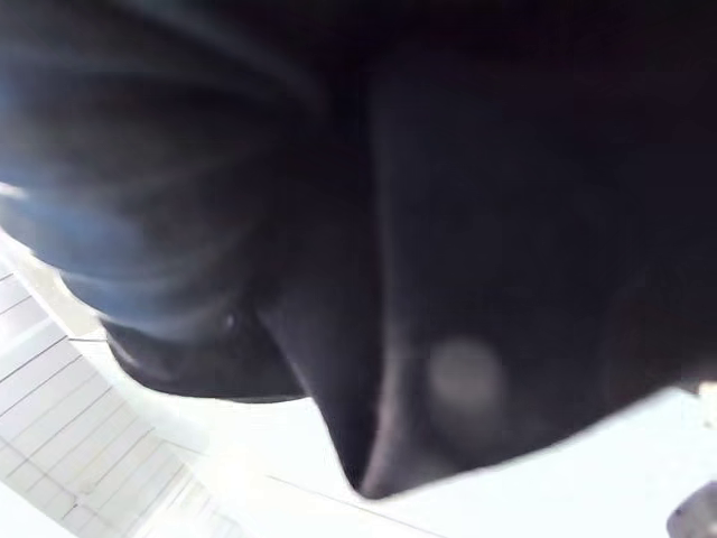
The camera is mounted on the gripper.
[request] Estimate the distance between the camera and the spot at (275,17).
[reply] 5.0 cm
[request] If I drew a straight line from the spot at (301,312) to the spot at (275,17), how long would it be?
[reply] 4.7 cm
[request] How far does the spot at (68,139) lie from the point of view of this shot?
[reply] 5.3 cm
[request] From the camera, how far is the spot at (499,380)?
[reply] 5.9 cm
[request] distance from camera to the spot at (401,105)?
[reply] 5.8 cm
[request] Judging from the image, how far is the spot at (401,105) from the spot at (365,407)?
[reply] 5.5 cm
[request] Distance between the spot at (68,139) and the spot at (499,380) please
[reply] 8.1 cm
